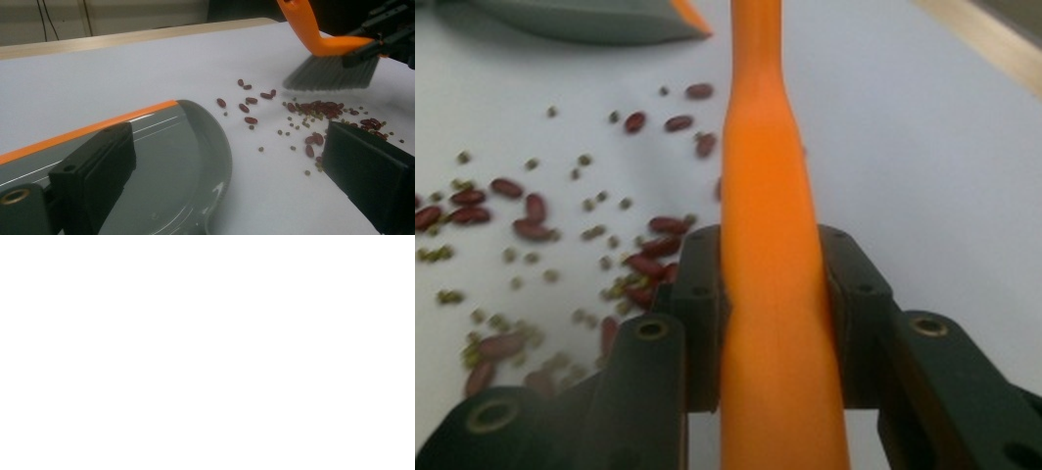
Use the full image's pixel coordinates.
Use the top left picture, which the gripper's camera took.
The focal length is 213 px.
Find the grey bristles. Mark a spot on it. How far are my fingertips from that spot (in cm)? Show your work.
Where the fingertips would meet: at (225, 131), depth ≈ 11.4 cm
Grey bristles: at (334, 73), depth ≈ 29.1 cm
Forward = object depth - fingertip depth = 29.1 - 11.4 = 17.7 cm
Right of the fingertips ≈ 16.5 cm
Down from the fingertips ≈ -6.8 cm
Distance = √(forward² + right² + down²) = √(17.7² + 16.5² + (-6.8)²) = 25.1 cm
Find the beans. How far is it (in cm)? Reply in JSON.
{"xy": [317, 109], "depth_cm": 29.2}
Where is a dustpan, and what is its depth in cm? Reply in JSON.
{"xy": [171, 162], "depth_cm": 19.6}
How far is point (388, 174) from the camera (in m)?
0.063
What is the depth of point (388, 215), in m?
0.063
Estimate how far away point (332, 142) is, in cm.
8.7
